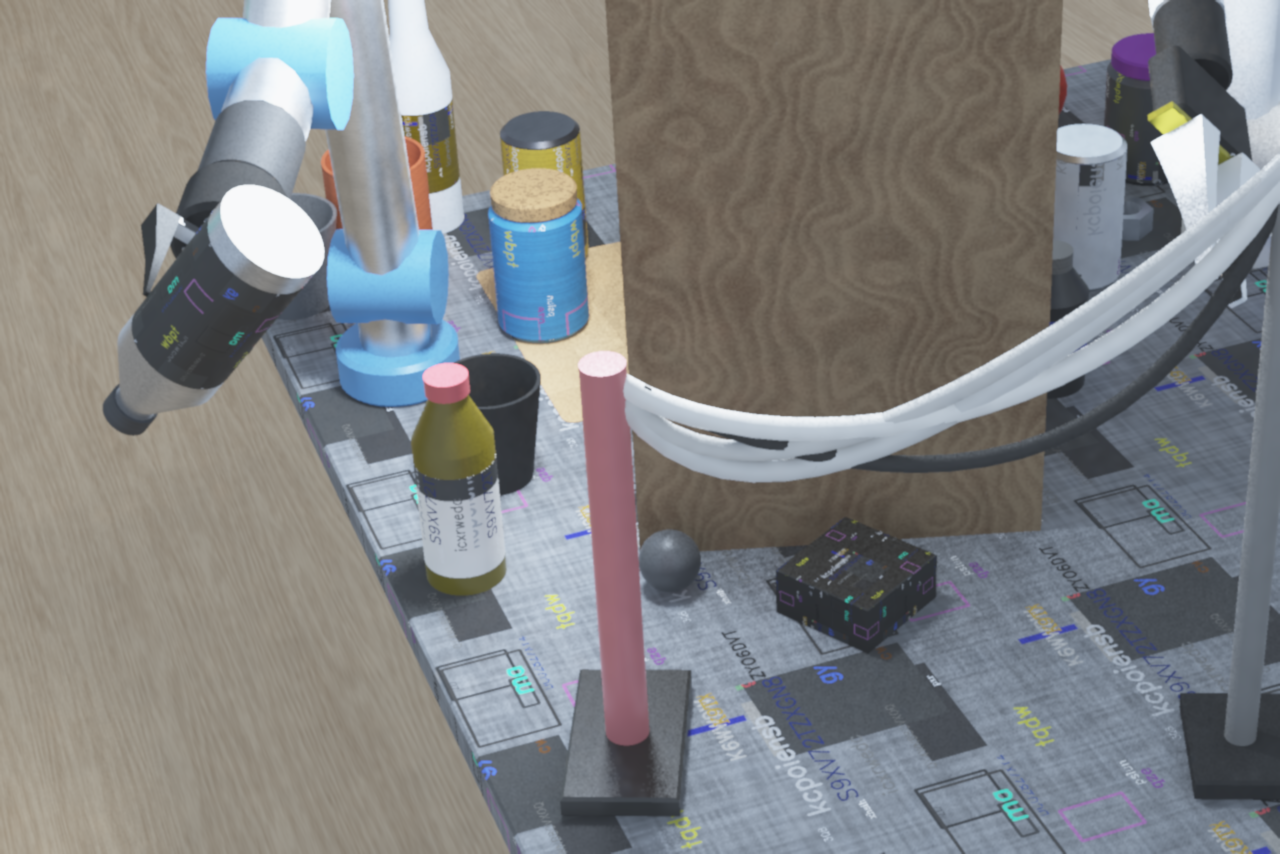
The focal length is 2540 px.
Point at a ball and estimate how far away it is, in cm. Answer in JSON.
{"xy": [669, 560], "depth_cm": 171.4}
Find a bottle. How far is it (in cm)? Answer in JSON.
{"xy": [457, 487], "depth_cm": 170.1}
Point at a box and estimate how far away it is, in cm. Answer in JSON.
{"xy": [856, 584], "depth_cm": 167.6}
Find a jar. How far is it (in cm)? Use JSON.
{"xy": [538, 255], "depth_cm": 198.0}
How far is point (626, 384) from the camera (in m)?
1.449
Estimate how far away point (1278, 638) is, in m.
1.664
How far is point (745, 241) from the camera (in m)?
1.648
